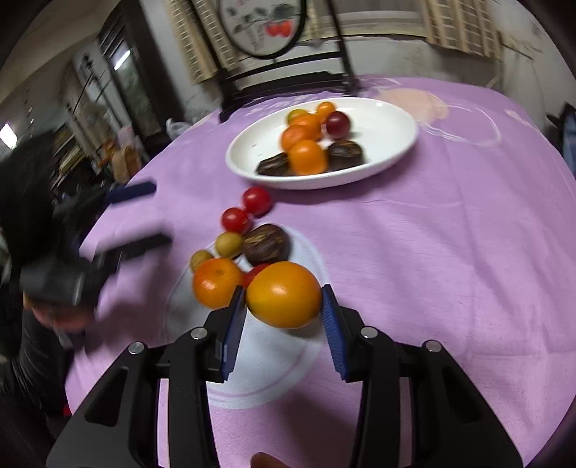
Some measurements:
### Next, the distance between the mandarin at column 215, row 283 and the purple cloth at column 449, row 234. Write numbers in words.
one hundred eighty-nine millimetres

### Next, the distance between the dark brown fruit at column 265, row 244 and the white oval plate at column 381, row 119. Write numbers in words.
two hundred fifty-six millimetres

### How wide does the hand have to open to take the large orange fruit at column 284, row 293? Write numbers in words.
thirty-nine millimetres

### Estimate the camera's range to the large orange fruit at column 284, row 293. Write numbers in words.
one hundred three millimetres

